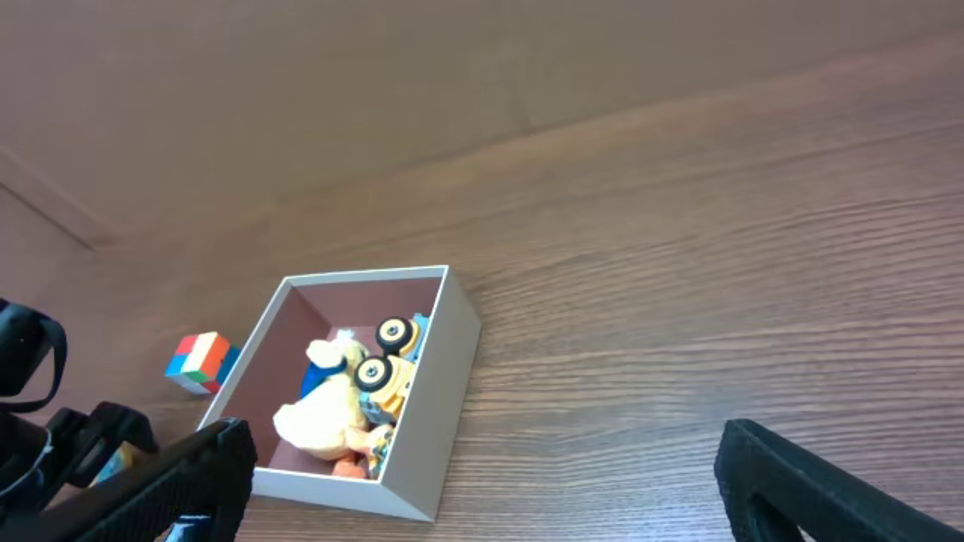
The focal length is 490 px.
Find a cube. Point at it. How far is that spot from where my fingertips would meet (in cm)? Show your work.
Where the fingertips would meet: pixel (476, 448), depth ~ 9.5 cm
Cube: pixel (205, 356), depth ~ 53.4 cm
Forward = object depth - fingertip depth = 53.4 - 9.5 = 43.9 cm
Right of the fingertips ~ -29.9 cm
Down from the fingertips ~ 6.1 cm
Distance = sqrt(forward**2 + right**2 + down**2) = sqrt(43.9**2 + (-29.9)**2 + 6.1**2) = 53.5 cm
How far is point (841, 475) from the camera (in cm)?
6.8
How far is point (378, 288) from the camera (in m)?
0.48
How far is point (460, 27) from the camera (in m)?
0.59
